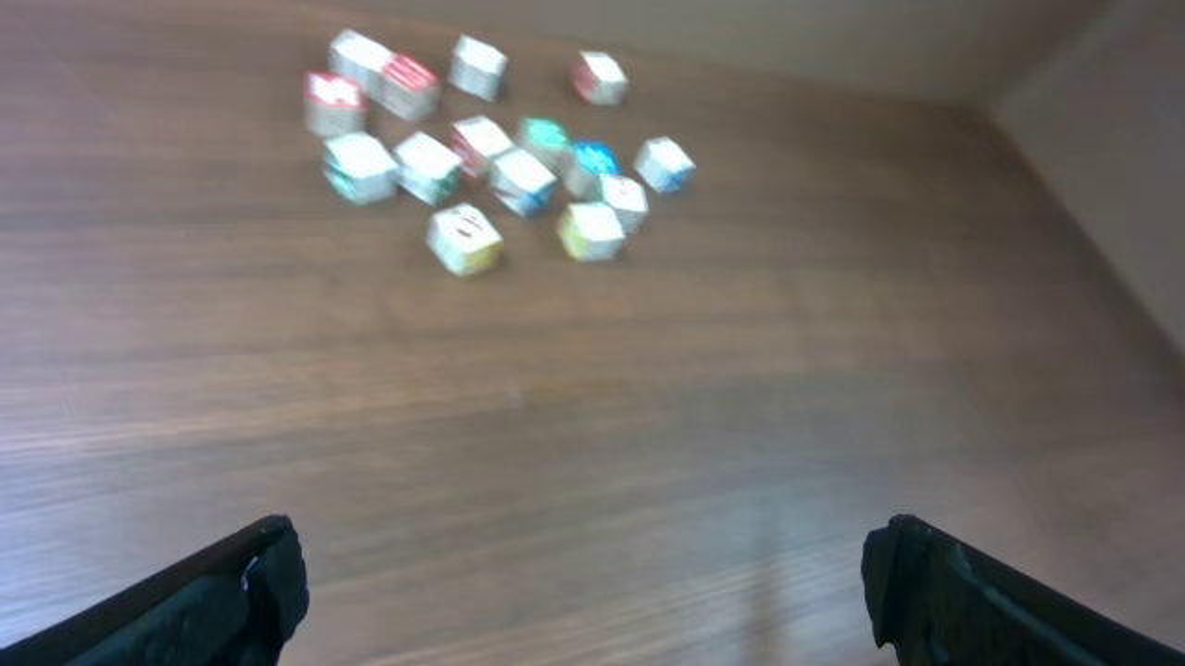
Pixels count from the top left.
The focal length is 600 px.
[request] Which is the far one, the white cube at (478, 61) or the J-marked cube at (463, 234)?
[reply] The white cube.
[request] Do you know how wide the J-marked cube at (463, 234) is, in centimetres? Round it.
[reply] ~5 cm.
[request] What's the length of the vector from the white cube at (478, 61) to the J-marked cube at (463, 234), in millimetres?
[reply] ~183 mm.
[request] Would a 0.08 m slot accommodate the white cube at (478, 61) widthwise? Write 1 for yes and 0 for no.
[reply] 1
